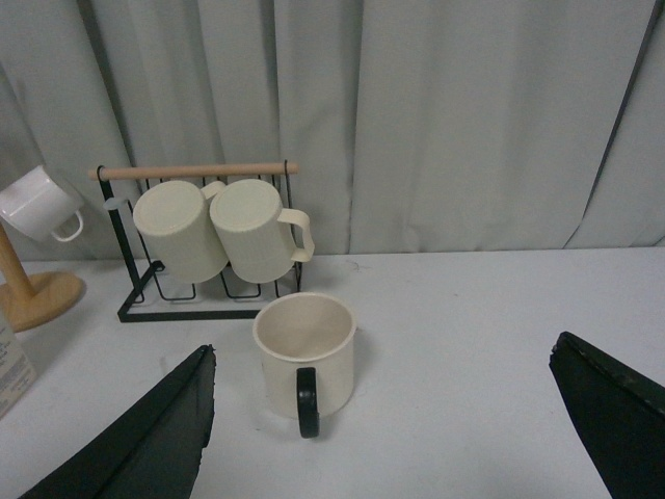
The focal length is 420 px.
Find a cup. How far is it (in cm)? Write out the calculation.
Location: (306, 330)
Endpoints: (296, 293), (325, 415)
Apparent size = sqrt((325 - 296)**2 + (415 - 293)**2) = 125 px
Actual size ~ 11.9 cm
Depth = focal length * actual size / apparent size = 420 * 11.9 / 125 = 40.0 cm
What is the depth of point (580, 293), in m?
0.547
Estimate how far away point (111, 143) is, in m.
0.528
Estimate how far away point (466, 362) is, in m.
0.446
